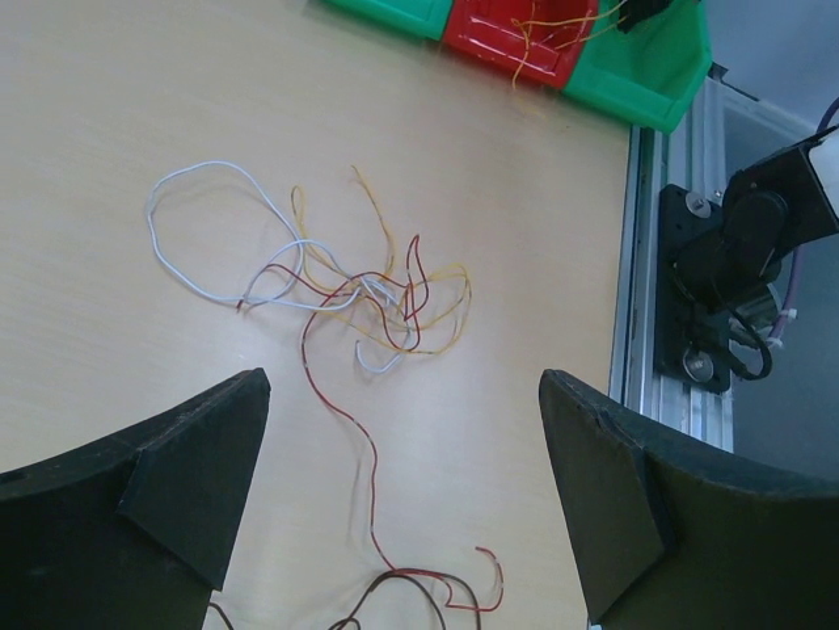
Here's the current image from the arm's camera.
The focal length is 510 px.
**Does the red bin @ (481, 29) lie on the left-hand or right-hand side of the gripper?**
right

